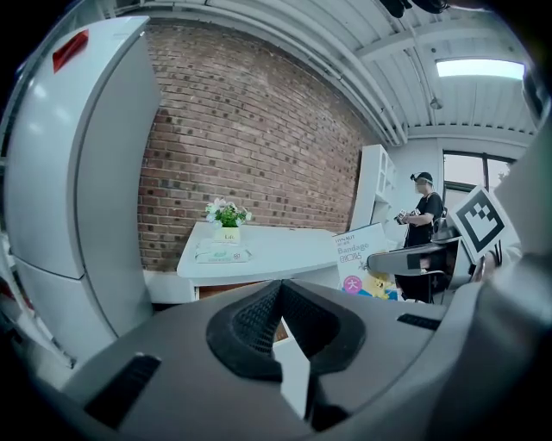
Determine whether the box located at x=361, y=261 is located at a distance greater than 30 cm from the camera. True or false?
false
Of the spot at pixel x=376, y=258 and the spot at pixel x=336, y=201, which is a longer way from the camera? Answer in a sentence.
Measured from the camera, the farther of the spot at pixel x=376, y=258 and the spot at pixel x=336, y=201 is the spot at pixel x=336, y=201.
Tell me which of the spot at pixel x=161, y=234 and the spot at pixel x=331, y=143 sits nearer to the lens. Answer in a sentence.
Of the spot at pixel x=161, y=234 and the spot at pixel x=331, y=143, the shallower in depth is the spot at pixel x=161, y=234.
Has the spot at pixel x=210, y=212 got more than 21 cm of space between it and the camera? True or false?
true
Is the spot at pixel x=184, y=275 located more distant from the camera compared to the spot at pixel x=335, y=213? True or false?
false
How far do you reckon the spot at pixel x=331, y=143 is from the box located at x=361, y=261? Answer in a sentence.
The estimated distance from the box located at x=361, y=261 to the spot at pixel x=331, y=143 is 144.5 cm.
